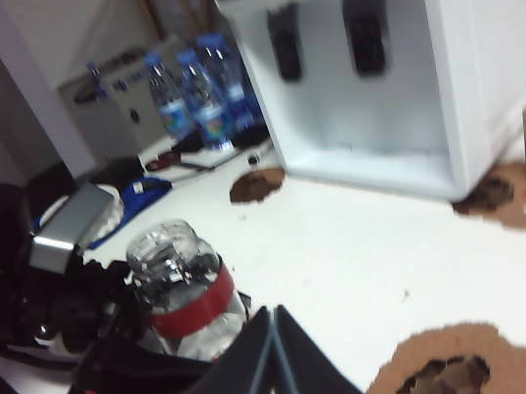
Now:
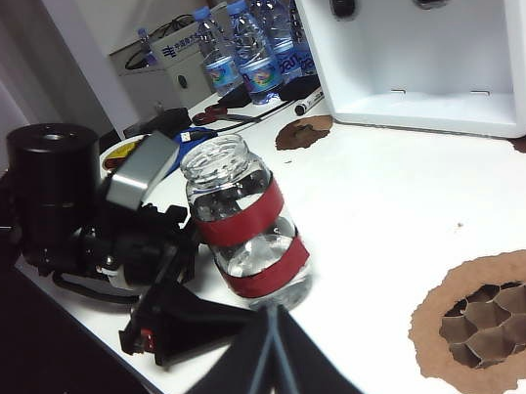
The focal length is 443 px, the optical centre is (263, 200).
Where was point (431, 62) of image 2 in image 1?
[374, 123]
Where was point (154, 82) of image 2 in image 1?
[106, 116]
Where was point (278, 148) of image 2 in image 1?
[232, 201]
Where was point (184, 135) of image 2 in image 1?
[136, 186]
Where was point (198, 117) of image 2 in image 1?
[152, 166]
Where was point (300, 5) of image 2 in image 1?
[248, 66]
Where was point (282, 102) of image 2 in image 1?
[235, 150]
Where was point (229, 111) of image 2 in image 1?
[183, 158]
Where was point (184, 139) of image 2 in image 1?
[137, 190]
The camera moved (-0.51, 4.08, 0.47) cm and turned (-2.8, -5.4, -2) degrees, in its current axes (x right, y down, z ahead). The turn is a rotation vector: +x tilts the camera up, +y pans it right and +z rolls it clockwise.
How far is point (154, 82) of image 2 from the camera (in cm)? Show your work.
Same point in image 1: (106, 116)
Lens distortion: small
Corrected for the turn = (106, 116) rotated by (2.8, 5.4, 2) degrees = (154, 91)
Shift in y = 91 - 82 = 9 px, too small to triangulate
Estimated depth ≈ 215.8 cm
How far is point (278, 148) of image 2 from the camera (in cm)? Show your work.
Same point in image 1: (232, 201)
Lens distortion: small
Corrected for the turn = (232, 201) rotated by (2.8, 5.4, 2) degrees = (274, 179)
Shift in y = 179 - 148 = 31 px
Pixels from centre = 179 - 200 = -21 px
Depth = (focal length * move down - pixels from centre * move ahead) / shift = (443 * 4.08 - (-21) * 0.47) / 31 = (1807.44 - (-9.87)) / 31 = 1817.31 / 31 = 58.6 cm
